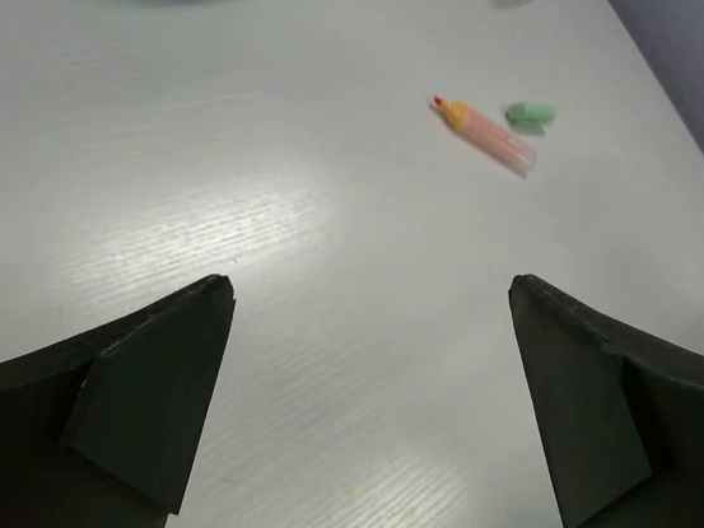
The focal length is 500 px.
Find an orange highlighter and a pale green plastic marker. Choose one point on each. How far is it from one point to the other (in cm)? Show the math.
Orange highlighter: at (464, 120), depth ≈ 39.7 cm
Pale green plastic marker: at (522, 115), depth ≈ 43.7 cm
Difference across the image ≈ 5.9 cm
Depth difference = 43.7 - 39.7 = 4.0 cm
Straight-line distance = sqrt(difference across the image^2 + depth difference^2) = sqrt(5.9^2 + 4.0^2) = 7.1 cm
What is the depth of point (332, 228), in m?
0.313
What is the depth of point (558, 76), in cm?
51.2
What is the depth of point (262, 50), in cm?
33.8
